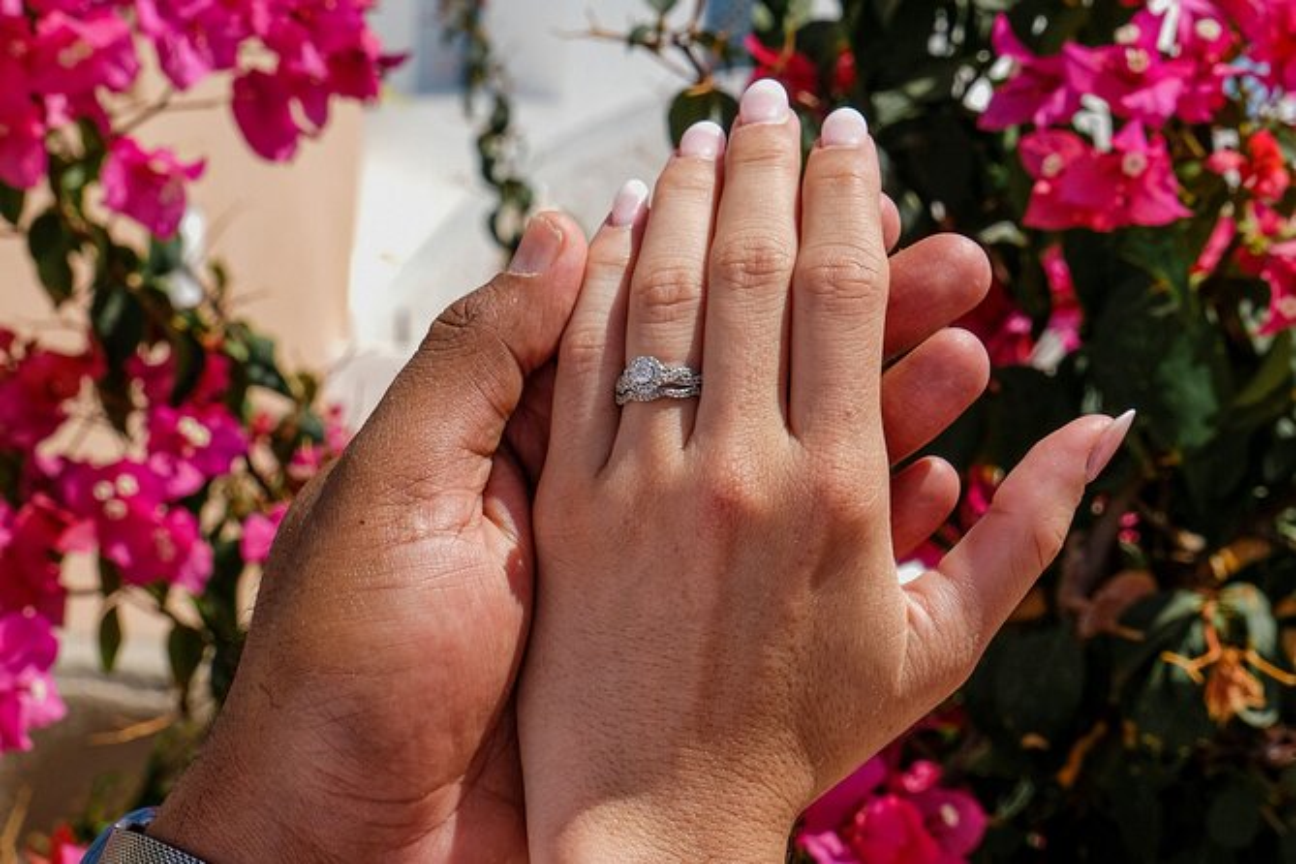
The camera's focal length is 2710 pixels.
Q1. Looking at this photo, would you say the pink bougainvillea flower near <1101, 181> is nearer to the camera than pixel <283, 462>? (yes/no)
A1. Yes

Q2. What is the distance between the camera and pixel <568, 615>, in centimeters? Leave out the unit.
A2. 59.1

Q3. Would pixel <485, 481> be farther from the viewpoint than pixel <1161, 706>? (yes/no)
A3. No

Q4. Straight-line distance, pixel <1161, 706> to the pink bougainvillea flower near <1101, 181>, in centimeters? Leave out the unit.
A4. 15.9

